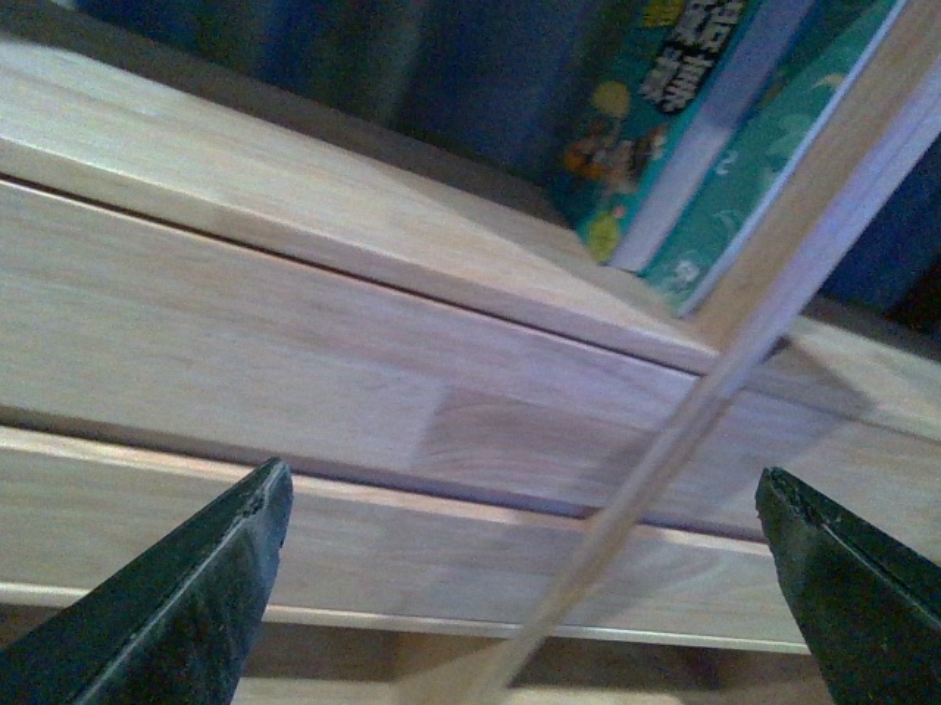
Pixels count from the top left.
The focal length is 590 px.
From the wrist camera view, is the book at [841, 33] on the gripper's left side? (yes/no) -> No
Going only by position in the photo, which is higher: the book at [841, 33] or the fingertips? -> The book at [841, 33]
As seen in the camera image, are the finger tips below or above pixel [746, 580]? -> Above
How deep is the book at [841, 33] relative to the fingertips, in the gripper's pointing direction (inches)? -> 12.1
